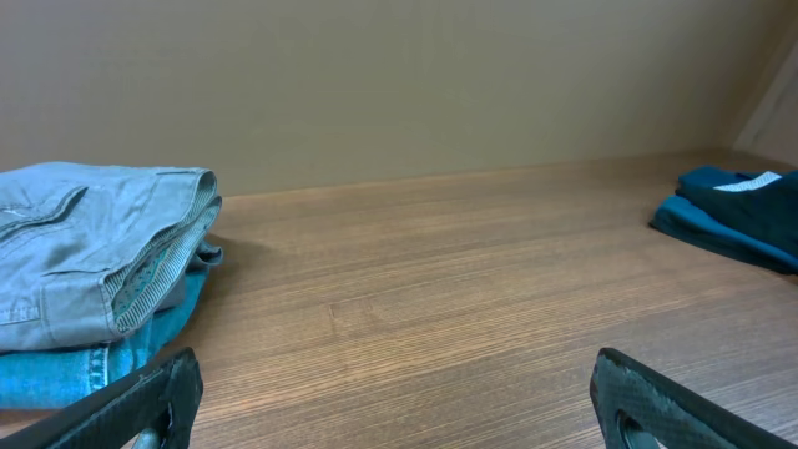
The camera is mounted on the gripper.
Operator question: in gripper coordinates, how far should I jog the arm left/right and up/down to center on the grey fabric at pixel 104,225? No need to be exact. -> Left by 25 cm / down by 8 cm.
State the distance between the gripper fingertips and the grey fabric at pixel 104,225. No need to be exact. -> ~36 cm.
